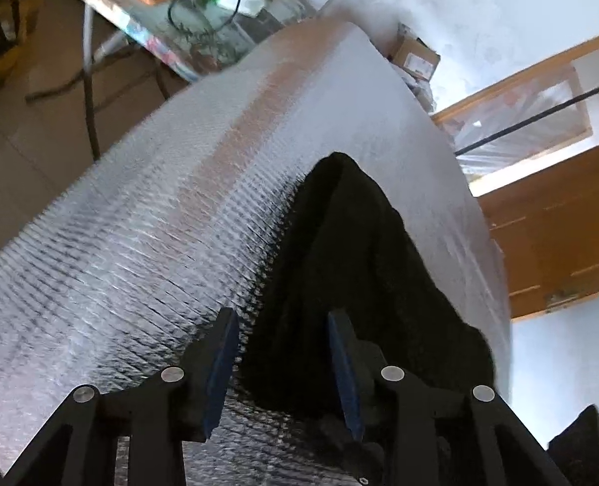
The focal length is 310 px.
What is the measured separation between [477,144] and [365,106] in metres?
1.857

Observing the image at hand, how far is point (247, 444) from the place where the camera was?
0.118 m

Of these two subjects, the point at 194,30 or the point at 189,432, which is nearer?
the point at 189,432

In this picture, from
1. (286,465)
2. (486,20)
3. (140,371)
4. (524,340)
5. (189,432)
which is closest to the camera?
(189,432)

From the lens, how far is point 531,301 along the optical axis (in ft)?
3.931

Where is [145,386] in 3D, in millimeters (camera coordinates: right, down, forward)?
(-42, 40, 69)

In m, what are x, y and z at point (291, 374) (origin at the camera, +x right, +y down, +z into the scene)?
(-0.003, 0.059, 0.129)

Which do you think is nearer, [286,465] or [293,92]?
[286,465]

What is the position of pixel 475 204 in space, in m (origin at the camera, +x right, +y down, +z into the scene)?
(0.437, -0.093, 0.666)

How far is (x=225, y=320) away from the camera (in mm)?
106

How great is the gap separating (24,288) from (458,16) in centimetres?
160.5

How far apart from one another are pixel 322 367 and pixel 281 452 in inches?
2.05

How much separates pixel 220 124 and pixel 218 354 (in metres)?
0.161

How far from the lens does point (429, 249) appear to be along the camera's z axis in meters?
0.327

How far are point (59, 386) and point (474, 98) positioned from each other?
1717 millimetres

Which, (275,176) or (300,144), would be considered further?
(300,144)

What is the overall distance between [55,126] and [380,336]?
3.140ft

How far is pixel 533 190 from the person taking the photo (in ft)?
5.228

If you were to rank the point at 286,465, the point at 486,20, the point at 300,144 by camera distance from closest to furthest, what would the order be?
the point at 286,465, the point at 300,144, the point at 486,20

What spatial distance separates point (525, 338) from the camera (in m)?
1.317

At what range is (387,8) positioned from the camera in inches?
41.17

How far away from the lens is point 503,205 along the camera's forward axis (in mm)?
1740

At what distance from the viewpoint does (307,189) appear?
0.181 m
